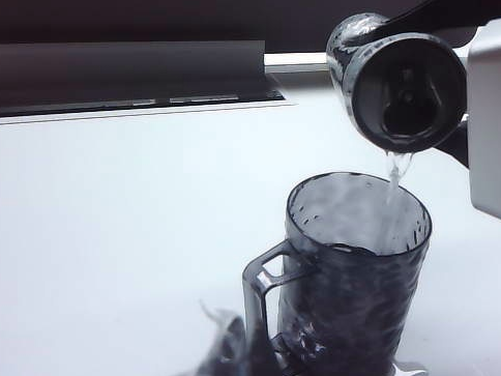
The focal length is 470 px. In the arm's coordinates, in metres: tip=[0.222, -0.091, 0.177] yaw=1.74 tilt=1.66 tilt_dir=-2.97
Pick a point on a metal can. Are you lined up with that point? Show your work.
Metal can: pixel (399, 90)
Where the gripper would land if lowered straight down: below the picture
Gap right in the picture: about 0.056 m
Gap up in the picture: about 0.134 m
Picture right, in the arm's axes = (cos(yaw), sin(yaw)) = (cos(1.74), sin(1.74)) = (-0.168, 0.986)
Picture up, in the arm's axes = (-sin(yaw), cos(yaw)) = (-0.986, -0.168)
Move = gap right * picture right + gap up * picture up = 0.056 * (-0.168, 0.986) + 0.134 * (-0.986, -0.168) = (-0.142, 0.033) m
Goal = tip + move = (0.222, -0.091) + (-0.142, 0.033) = (0.080, -0.058) m
Length of the move = sqrt((-0.142)^2 + 0.033^2) = 0.146 m
Lined up (within 0.02 m)? 0.146 >= 0.02, so no
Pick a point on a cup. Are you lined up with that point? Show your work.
Cup: pixel (355, 284)
Where the gripper would land if lowered straight down: below the picture
Gap right in the picture: about 0.042 m
Gap up in the picture: about 0.107 m
Picture right, in the arm's axes = (cos(yaw), sin(yaw)) = (cos(1.74), sin(1.74)) = (-0.168, 0.986)
Picture up, in the arm's axes = (-sin(yaw), cos(yaw)) = (-0.986, -0.168)
Move = gap right * picture right + gap up * picture up = 0.042 * (-0.168, 0.986) + 0.107 * (-0.986, -0.168) = (-0.113, 0.023) m
Goal = tip + move = (0.222, -0.091) + (-0.113, 0.023) = (0.109, -0.068) m
Length of the move = sqrt((-0.113)^2 + 0.023^2) = 0.115 m
Lined up (within 0.02 m)? 0.115 >= 0.02, so no
